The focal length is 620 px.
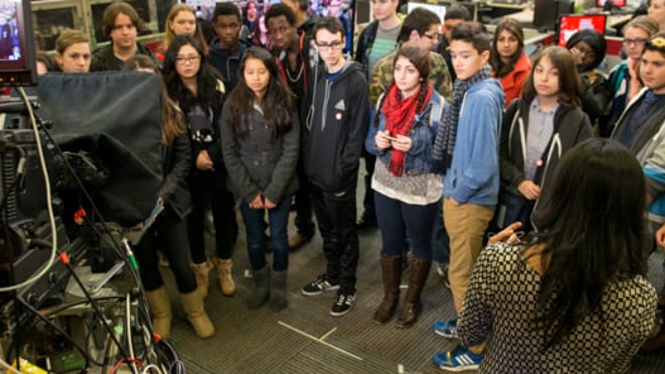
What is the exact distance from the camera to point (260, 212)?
314cm

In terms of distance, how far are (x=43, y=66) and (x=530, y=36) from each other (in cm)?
467

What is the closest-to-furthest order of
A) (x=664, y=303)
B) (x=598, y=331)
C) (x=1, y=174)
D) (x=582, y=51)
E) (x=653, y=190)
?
(x=1, y=174), (x=598, y=331), (x=653, y=190), (x=664, y=303), (x=582, y=51)

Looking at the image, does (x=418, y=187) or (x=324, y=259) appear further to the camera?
(x=324, y=259)

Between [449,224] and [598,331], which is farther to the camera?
[449,224]

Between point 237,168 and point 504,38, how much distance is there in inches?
65.1

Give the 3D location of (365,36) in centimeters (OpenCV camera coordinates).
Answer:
(22, -99, 407)

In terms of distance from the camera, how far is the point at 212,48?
355cm

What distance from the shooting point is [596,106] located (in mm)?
3267

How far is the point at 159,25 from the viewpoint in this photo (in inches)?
200

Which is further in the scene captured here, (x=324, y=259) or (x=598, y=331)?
(x=324, y=259)

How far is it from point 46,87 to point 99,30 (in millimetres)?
3334

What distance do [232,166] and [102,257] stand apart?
1572mm

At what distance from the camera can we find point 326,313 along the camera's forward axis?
318cm

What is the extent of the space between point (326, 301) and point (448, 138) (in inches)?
45.4

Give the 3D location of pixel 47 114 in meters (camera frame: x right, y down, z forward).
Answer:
(-0.62, -0.16, 1.37)

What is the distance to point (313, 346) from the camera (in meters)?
2.95

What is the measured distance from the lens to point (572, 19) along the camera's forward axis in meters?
4.93

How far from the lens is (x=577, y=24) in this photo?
16.2 feet

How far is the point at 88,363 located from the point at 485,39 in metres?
2.00

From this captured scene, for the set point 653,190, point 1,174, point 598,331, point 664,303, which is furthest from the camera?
point 664,303

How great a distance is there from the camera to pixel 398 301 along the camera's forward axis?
10.4 feet

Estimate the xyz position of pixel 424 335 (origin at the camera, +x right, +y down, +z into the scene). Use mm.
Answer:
(449, 720, 3007)
